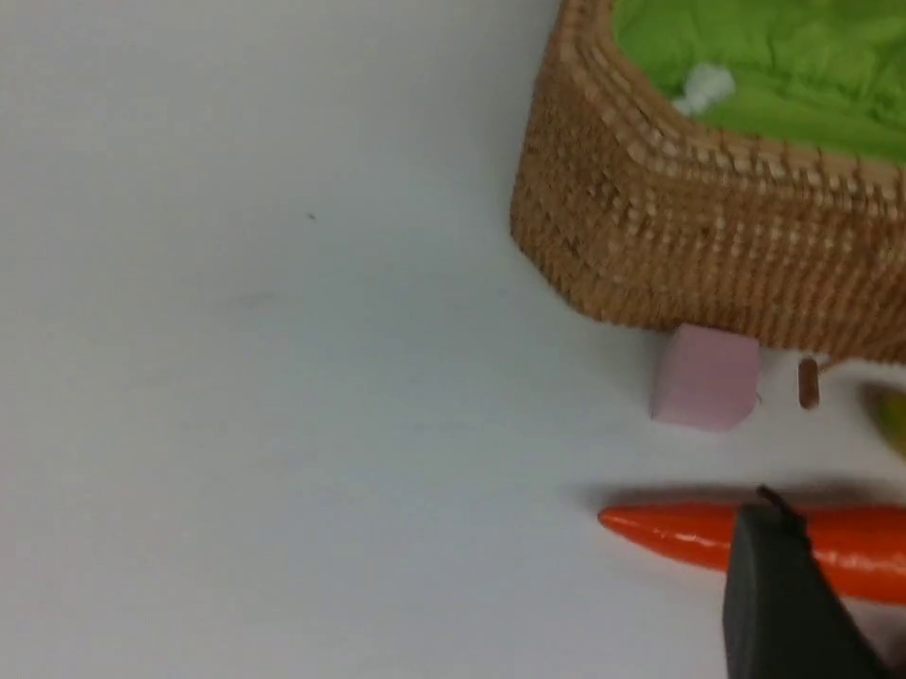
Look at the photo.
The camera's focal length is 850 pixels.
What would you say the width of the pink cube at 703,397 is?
About 0.042 m.

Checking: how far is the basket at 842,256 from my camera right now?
About 0.324 m.

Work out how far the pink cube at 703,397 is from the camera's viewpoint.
About 0.348 m.

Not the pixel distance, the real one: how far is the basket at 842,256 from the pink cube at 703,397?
About 0.077 m.

